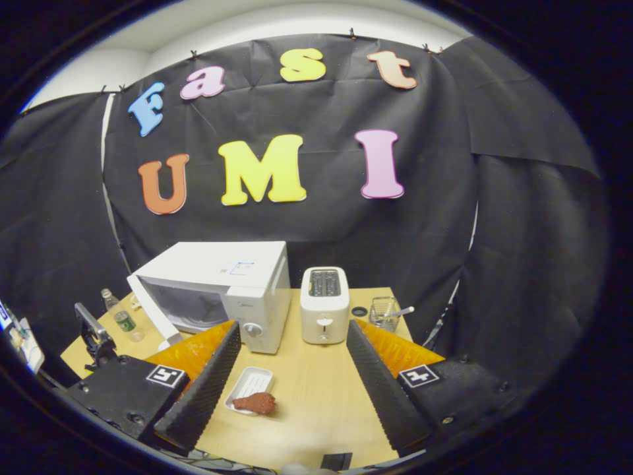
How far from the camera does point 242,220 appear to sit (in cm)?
87.2

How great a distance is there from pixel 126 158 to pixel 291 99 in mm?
934

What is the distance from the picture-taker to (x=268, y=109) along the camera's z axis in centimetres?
72.3

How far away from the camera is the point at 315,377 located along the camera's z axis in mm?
421

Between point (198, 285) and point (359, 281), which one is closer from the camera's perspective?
point (198, 285)

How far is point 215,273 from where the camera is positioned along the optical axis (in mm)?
475

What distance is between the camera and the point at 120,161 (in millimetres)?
725

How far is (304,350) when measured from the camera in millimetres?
514

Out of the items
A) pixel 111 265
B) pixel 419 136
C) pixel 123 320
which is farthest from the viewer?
pixel 111 265

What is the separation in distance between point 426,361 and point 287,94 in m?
0.982

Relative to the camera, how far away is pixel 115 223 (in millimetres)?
828

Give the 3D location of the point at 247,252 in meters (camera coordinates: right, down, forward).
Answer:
(-0.202, 0.049, 0.603)

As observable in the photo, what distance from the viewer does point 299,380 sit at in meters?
0.409

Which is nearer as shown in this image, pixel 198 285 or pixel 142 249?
pixel 198 285

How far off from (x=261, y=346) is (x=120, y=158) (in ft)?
4.203

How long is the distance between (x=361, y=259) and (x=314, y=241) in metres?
0.220

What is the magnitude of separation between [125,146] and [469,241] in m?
1.870

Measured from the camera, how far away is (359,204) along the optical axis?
2.727 ft

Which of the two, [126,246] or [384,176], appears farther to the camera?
[126,246]

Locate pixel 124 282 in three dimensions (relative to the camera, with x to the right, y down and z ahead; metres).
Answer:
(-1.172, 0.310, 0.889)

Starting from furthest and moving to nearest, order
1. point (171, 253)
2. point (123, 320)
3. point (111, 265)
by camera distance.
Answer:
1. point (111, 265)
2. point (171, 253)
3. point (123, 320)

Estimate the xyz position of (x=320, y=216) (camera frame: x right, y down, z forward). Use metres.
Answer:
(0.018, -0.095, 0.856)

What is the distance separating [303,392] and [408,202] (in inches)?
32.45
